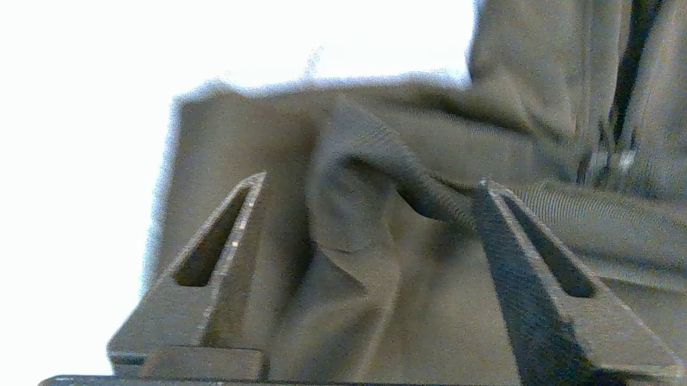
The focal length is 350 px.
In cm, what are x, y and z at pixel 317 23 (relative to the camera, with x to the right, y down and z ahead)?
(-2.0, -12.5, 24.9)

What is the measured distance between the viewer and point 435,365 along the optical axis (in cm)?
19.3

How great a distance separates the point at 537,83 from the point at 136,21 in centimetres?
28.2

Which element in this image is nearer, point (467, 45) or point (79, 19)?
point (79, 19)

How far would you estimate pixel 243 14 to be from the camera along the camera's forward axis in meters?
0.236

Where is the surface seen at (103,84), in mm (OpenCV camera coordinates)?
(-145, -68, 208)

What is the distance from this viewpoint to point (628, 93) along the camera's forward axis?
0.276 m

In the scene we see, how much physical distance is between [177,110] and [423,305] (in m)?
0.190

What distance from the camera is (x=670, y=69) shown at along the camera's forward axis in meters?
0.292

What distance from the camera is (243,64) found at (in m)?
0.232

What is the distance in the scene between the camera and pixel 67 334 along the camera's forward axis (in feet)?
0.624

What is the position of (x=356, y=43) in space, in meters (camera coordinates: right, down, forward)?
(0.008, -0.113, 0.254)

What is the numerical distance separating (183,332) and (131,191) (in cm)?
17.3

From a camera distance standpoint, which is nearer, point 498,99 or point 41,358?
point 41,358

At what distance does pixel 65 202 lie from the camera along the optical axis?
197 mm

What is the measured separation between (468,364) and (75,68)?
0.932 ft

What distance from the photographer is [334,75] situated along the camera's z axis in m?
0.248

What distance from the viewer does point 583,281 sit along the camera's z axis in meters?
0.082

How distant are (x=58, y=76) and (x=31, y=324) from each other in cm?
14.1

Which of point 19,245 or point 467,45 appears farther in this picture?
point 467,45

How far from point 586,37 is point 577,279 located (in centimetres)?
26.4
